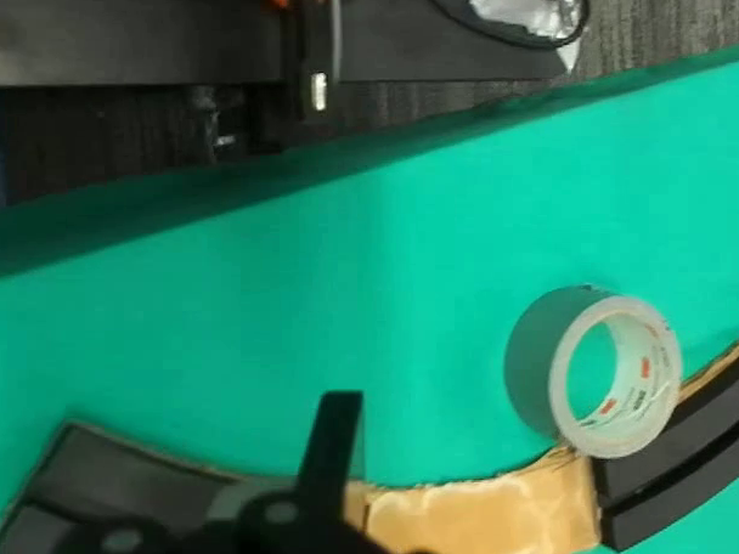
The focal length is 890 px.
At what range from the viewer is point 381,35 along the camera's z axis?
0.536 m

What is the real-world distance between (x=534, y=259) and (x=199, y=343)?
208 millimetres

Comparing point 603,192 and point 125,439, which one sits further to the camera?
point 603,192

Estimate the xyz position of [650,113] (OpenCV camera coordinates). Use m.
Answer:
(0.181, -0.105, 0.566)

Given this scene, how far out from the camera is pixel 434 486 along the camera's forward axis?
1.720 ft

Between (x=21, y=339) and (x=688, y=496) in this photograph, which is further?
(x=688, y=496)

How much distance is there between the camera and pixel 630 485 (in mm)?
576

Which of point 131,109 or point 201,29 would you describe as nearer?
point 201,29

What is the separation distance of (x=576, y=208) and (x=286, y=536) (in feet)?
1.535

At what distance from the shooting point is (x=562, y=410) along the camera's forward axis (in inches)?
20.04

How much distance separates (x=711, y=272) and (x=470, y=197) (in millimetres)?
198

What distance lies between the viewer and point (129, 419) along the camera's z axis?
450mm

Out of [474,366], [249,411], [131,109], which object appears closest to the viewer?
[249,411]

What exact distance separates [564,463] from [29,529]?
1.042ft

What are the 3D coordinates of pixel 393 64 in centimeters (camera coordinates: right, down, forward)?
(1.5, -12.8, 54.3)

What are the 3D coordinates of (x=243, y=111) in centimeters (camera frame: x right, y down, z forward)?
(-7.3, -9.8, 53.7)

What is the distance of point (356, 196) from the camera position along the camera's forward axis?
490 millimetres

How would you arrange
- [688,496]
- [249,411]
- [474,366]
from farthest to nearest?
[688,496], [474,366], [249,411]

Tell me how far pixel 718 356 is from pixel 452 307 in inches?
8.70

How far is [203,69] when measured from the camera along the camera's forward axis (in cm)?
49.7

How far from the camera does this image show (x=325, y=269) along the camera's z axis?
0.486 meters

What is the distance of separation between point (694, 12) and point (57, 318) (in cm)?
146.2

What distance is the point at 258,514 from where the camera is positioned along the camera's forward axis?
0.114 m
